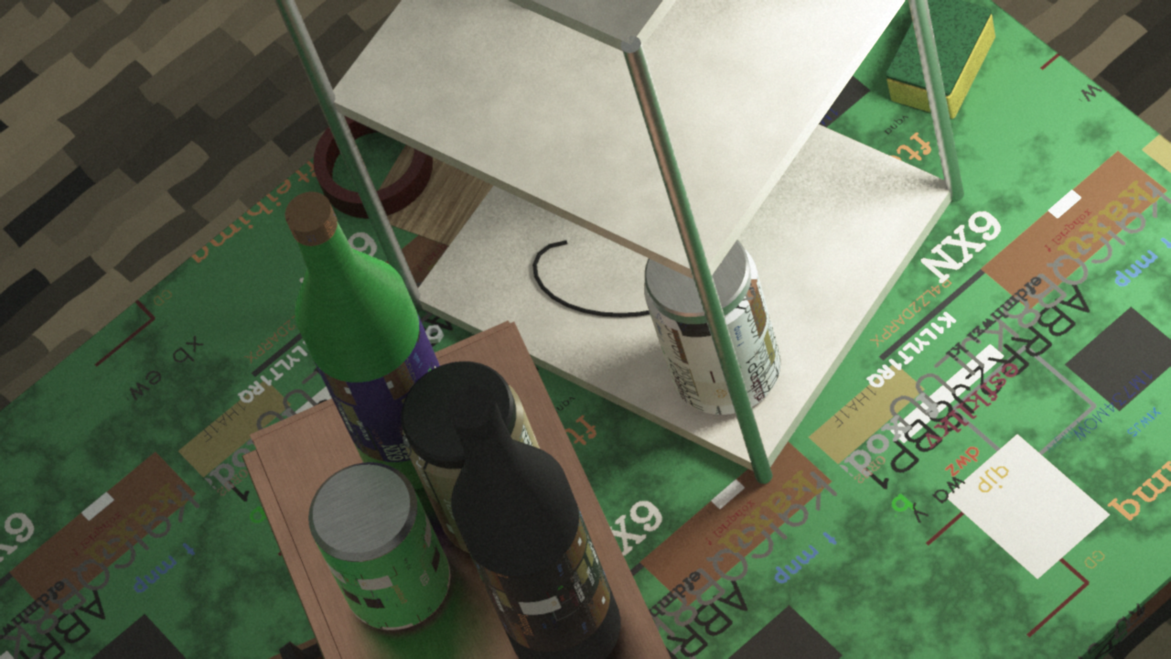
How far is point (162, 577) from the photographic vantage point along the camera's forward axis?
122.53 inches

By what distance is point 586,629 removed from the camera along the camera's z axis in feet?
8.40

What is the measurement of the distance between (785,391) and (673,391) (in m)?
0.09

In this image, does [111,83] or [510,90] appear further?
[111,83]

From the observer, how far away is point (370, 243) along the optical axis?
3.24 meters

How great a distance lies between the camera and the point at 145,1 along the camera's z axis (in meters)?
4.31

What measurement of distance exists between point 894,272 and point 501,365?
0.49m

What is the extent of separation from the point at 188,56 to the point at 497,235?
113.8 cm

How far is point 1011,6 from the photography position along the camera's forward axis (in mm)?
4087

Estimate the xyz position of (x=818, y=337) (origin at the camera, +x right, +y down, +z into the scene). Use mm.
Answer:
(185, 6, 3094)

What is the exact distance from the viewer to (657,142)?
8.668ft

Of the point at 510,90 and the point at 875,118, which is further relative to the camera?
the point at 875,118

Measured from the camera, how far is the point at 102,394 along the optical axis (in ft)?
10.54

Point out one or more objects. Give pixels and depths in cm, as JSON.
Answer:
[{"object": "jar", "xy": [695, 338], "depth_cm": 296.8}, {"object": "sponge", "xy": [955, 50], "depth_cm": 318.0}]

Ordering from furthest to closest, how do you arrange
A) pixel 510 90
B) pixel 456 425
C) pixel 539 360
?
1. pixel 539 360
2. pixel 510 90
3. pixel 456 425

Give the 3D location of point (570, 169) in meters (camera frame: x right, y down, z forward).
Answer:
(-0.011, -0.117, 2.867)

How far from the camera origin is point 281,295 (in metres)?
3.23

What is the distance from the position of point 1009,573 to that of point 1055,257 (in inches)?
11.15
